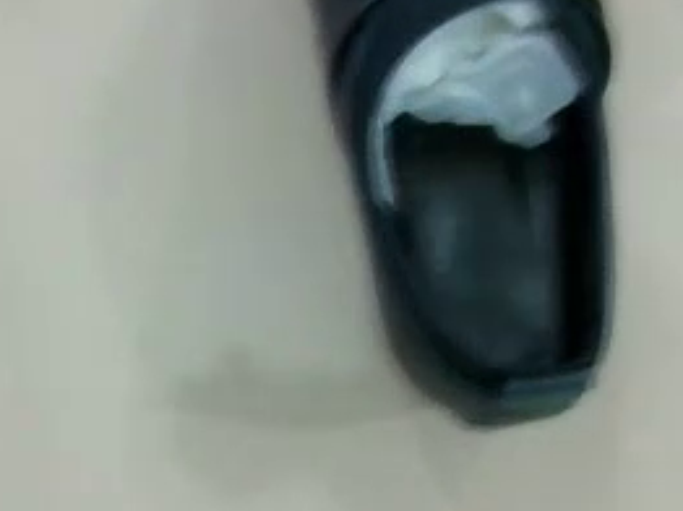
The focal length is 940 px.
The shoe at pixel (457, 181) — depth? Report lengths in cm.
~29.8 cm.

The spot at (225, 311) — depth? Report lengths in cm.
~32.8 cm.

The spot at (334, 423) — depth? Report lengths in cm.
~33.1 cm.

